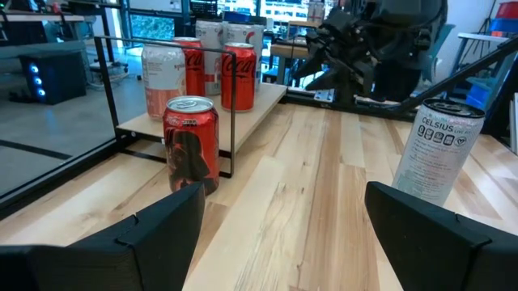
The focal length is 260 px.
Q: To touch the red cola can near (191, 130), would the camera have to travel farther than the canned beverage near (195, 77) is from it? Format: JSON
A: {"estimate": "no"}
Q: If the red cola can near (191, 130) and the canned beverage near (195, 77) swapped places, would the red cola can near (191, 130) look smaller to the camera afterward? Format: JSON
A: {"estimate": "yes"}
